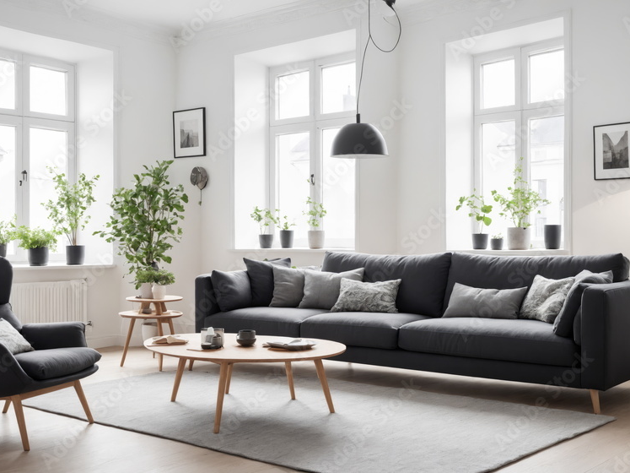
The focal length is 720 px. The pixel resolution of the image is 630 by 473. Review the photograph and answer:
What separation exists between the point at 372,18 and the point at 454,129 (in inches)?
46.7

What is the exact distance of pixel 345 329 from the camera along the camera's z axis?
16.0ft

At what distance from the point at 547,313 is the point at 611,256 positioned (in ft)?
1.98

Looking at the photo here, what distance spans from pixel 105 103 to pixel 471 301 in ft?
13.5

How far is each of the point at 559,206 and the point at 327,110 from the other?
2.44m

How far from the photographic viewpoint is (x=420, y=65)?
6217 millimetres

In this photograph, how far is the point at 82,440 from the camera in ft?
11.4

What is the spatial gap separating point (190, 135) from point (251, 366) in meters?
2.76

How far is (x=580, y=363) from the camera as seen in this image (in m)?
3.96

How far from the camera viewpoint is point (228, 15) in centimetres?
688

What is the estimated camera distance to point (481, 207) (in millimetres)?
6217

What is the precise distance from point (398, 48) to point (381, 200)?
135cm

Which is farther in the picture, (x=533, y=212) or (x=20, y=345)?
(x=533, y=212)

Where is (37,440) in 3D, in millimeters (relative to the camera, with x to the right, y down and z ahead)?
(-1343, 985, 3471)

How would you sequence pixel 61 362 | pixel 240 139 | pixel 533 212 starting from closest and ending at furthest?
pixel 61 362, pixel 533 212, pixel 240 139

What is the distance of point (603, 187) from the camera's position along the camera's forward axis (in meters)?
5.31

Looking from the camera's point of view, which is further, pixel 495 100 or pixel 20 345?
pixel 495 100

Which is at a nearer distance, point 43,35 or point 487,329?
point 487,329

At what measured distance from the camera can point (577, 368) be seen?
397 cm

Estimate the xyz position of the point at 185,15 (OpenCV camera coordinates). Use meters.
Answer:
(-1.24, -2.11, 6.88)

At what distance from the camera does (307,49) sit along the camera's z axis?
6882 mm

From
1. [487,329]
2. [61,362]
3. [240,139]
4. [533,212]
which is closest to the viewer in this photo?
[61,362]

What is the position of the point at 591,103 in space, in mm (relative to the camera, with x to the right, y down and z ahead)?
(2043, -981, 5359)
